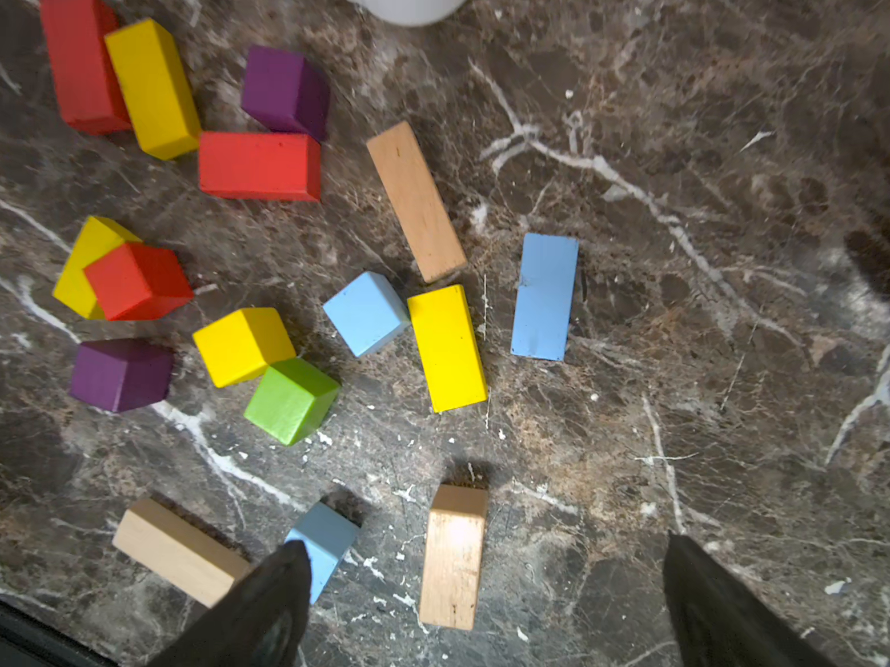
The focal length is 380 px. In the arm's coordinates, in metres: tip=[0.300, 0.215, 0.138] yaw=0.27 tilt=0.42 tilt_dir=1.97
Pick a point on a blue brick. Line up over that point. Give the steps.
Blue brick: pixel (544, 297)
Going straight down, the gripper lands at: (501, 423)
Offset right in the picture ≈ 0.022 m
Offset up in the picture ≈ 0.067 m
Picture right, in the arm's axes = (cos(yaw), sin(yaw)) = (cos(0.27), sin(0.27)) = (0.964, 0.267)
Picture up, in the arm's axes = (-sin(yaw), cos(yaw)) = (-0.267, 0.964)
Move = offset right * picture right + offset up * picture up = 0.022 * (0.964, 0.267) + 0.067 * (-0.267, 0.964) = (0.003, 0.070) m
Target = tip + move = (0.300, 0.215) + (0.003, 0.070) = (0.303, 0.285) m
Length of the move = sqrt(0.003^2 + 0.070^2) = 0.070 m
Already lined up (within 0.02 m)? 0.070 >= 0.02, so no
